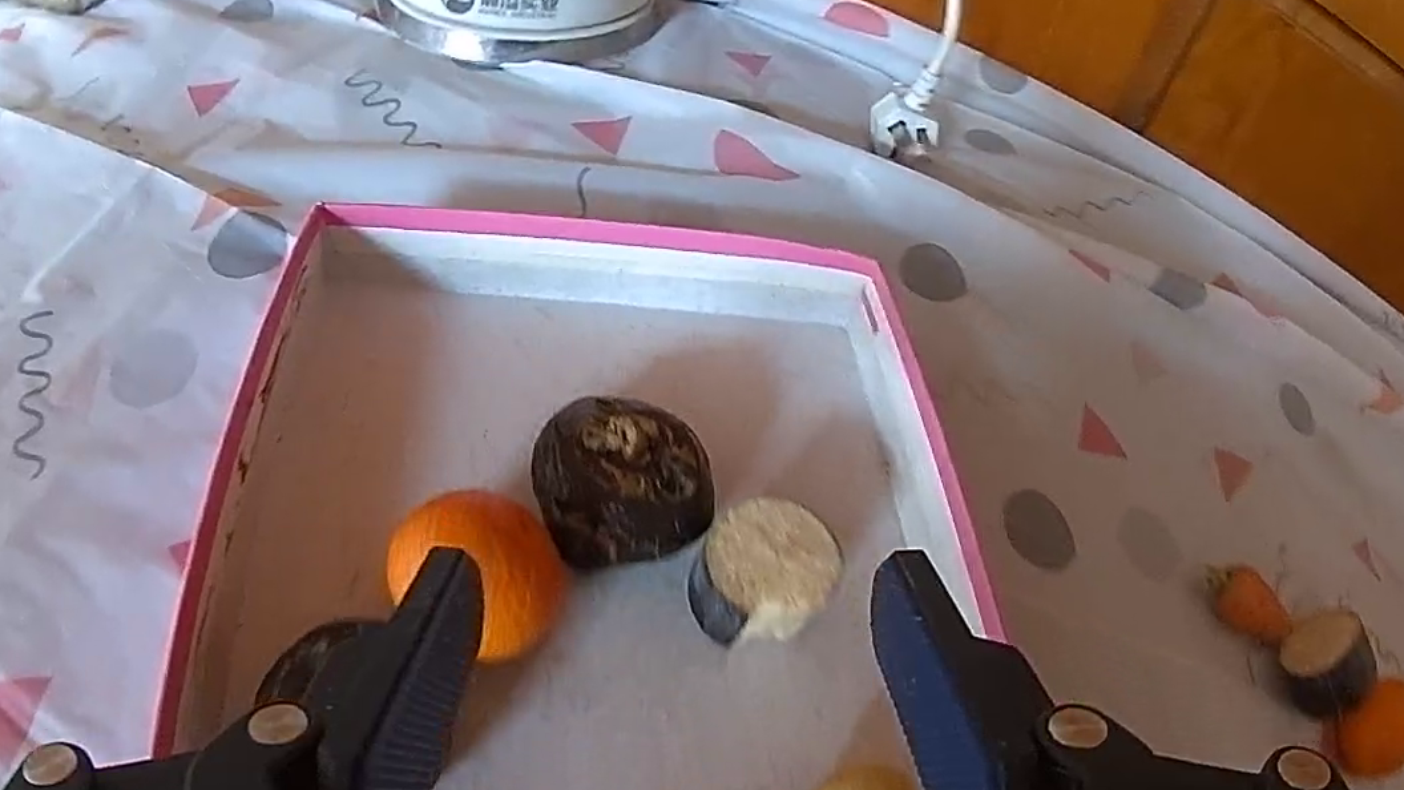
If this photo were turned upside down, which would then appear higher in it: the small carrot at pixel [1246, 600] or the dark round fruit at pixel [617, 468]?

the small carrot

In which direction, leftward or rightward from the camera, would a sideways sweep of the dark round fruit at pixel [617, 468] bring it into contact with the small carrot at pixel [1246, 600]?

rightward

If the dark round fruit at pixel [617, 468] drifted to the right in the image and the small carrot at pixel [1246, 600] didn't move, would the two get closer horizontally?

yes

